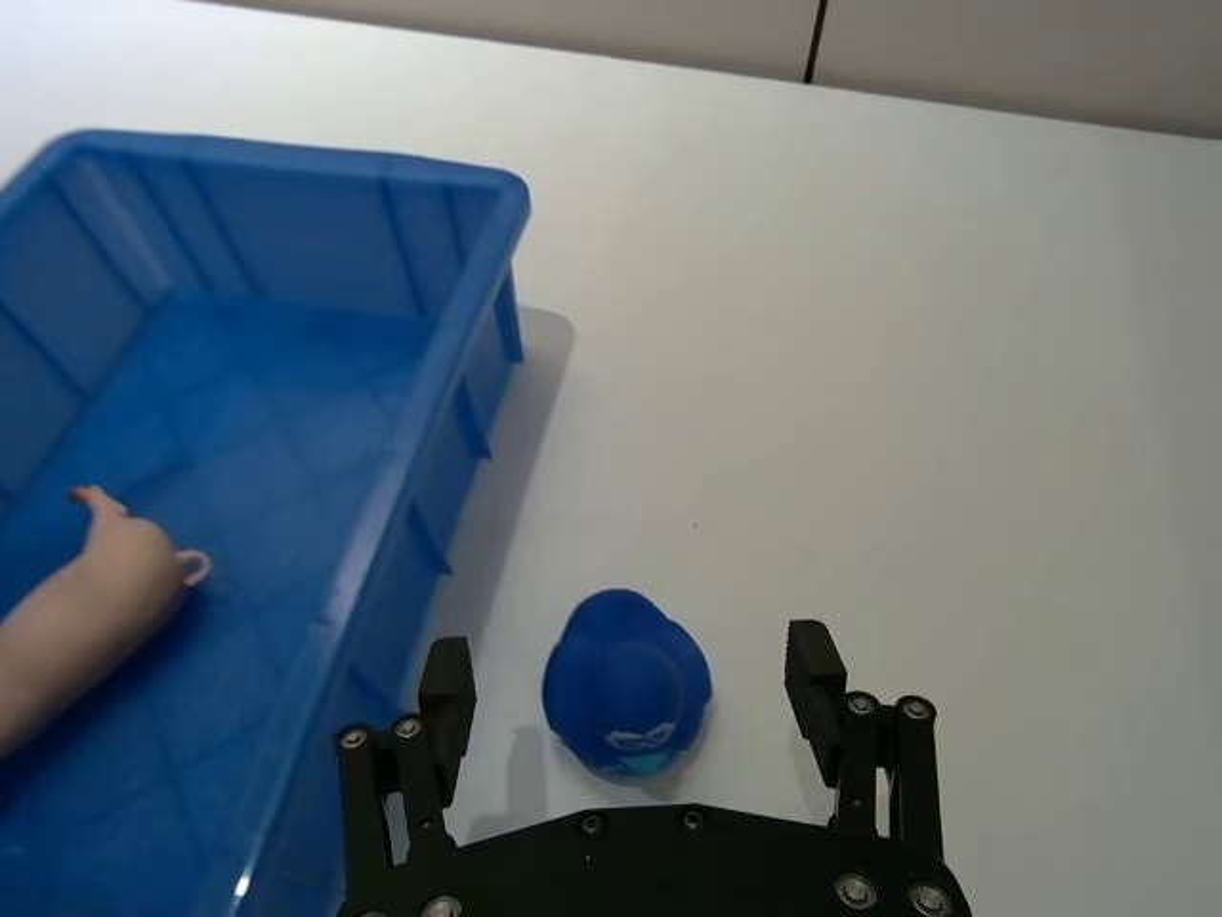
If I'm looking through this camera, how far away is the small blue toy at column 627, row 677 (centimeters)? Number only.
18.9
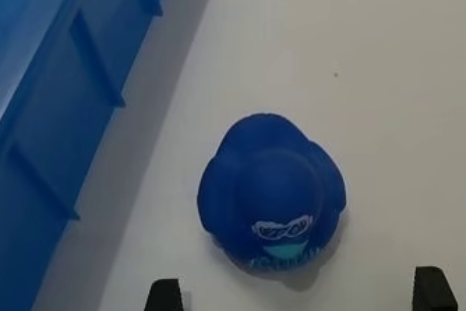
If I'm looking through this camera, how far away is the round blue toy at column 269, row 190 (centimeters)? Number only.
15.1
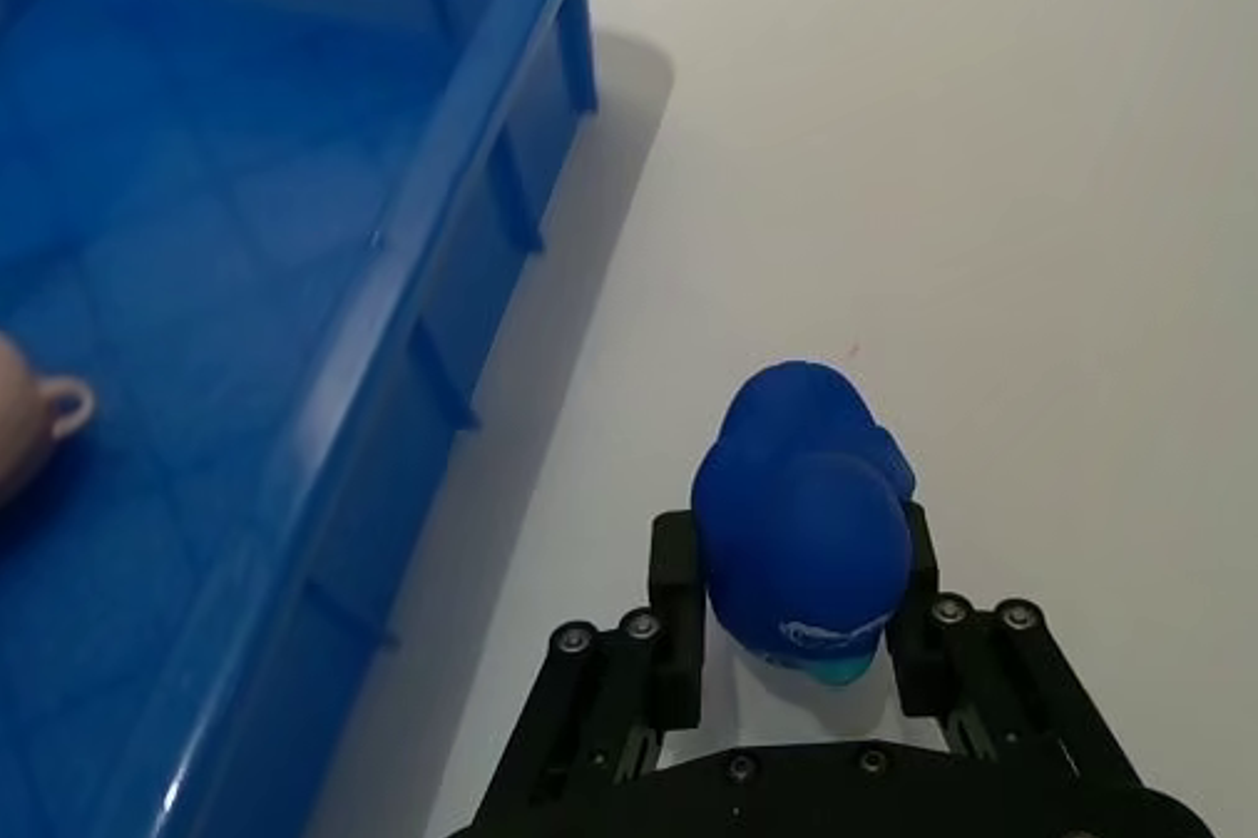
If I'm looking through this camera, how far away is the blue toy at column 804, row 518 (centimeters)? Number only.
14.8
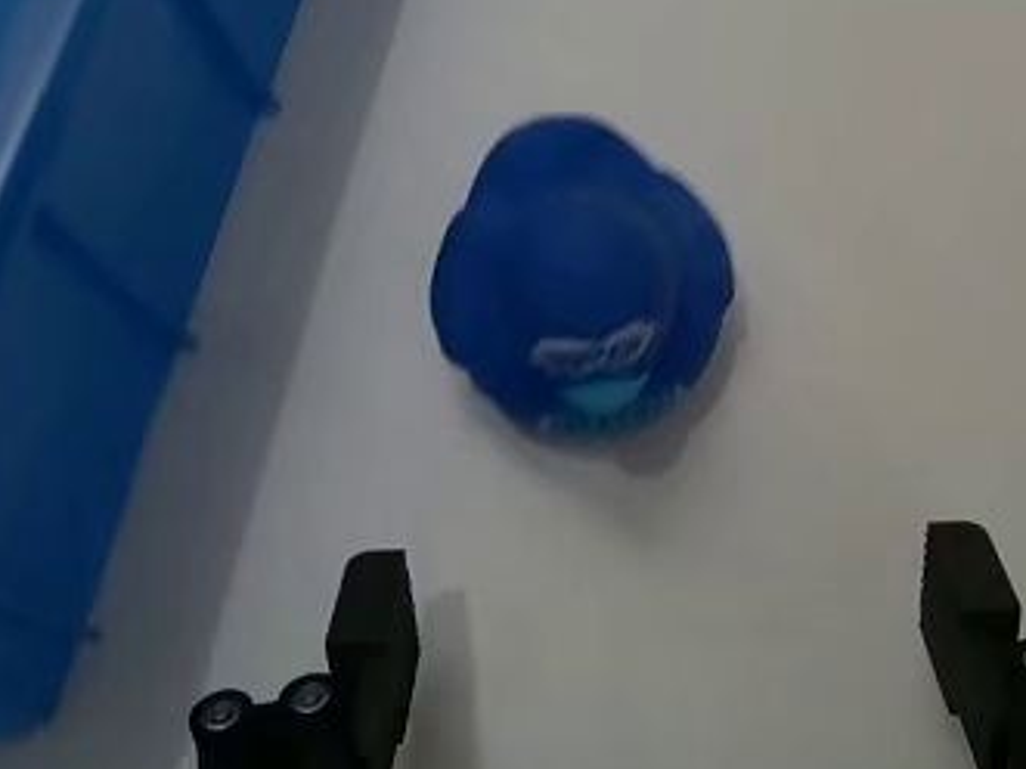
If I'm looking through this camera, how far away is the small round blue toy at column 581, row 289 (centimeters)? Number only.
16.6
